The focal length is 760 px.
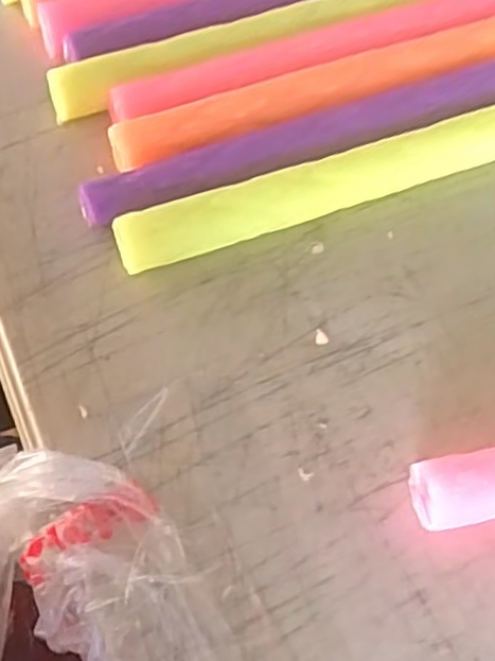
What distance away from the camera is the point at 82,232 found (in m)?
0.309

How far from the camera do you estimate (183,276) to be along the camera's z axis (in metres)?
0.300

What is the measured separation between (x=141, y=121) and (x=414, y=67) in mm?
120

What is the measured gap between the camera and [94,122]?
0.341m

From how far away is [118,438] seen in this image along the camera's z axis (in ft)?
0.848

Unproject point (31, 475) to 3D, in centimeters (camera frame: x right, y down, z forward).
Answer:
(-7.3, 4.9, 24.6)

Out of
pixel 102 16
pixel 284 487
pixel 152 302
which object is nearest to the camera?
pixel 284 487

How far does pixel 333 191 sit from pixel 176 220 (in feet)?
0.218

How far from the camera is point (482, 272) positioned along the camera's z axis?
1.027ft

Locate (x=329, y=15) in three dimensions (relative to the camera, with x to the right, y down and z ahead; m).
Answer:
(0.035, -0.138, 0.362)

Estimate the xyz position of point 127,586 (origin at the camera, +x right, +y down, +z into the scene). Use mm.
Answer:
(-37, 80, 228)

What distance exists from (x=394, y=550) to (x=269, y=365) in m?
0.078

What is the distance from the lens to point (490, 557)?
246 millimetres

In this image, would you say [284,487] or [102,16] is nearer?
[284,487]

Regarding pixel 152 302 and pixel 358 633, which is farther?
pixel 152 302

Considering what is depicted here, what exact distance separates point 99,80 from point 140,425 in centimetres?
16.0

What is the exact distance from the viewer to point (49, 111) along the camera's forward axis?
34.2 cm

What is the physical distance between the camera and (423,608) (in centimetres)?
23.7

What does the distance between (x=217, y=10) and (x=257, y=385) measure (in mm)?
183

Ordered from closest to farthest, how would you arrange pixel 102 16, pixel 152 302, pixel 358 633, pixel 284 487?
pixel 358 633
pixel 284 487
pixel 152 302
pixel 102 16

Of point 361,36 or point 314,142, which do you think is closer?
point 314,142

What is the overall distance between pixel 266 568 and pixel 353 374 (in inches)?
3.16

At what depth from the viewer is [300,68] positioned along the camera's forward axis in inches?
13.43
